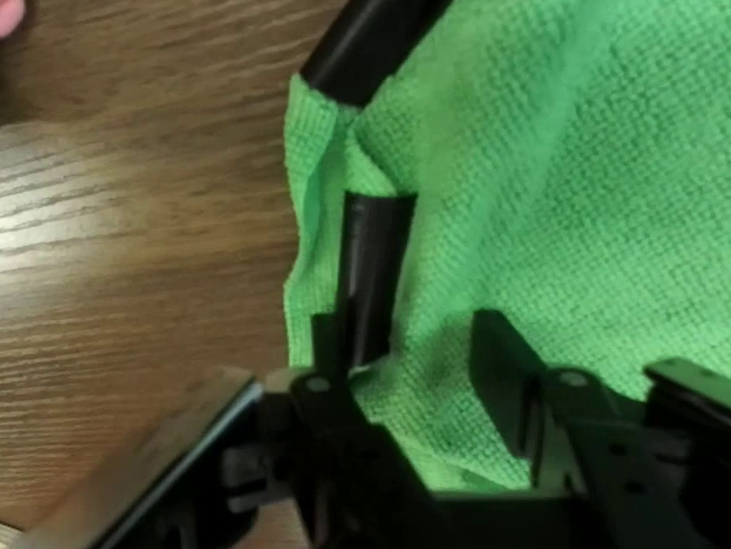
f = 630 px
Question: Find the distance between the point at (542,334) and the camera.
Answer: approx. 0.169 meters

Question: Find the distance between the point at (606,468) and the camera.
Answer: approx. 0.090 meters

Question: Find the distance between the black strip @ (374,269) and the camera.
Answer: approx. 0.157 meters

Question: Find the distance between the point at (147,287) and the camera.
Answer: approx. 0.190 meters

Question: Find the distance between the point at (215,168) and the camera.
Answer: approx. 0.170 meters

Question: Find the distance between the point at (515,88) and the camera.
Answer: approx. 0.140 meters

